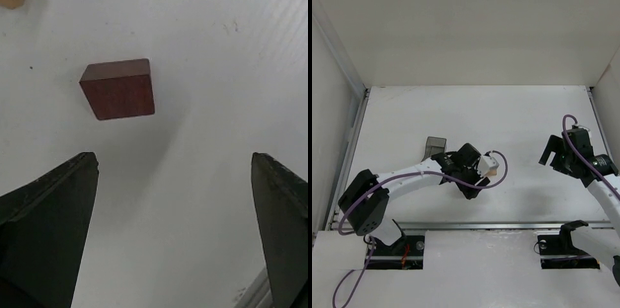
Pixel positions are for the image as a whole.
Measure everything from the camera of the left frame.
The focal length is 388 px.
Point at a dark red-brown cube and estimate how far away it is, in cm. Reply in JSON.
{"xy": [118, 89], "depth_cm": 17.3}
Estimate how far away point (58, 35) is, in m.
0.177
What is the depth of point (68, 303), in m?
0.117
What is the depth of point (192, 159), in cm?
20.8
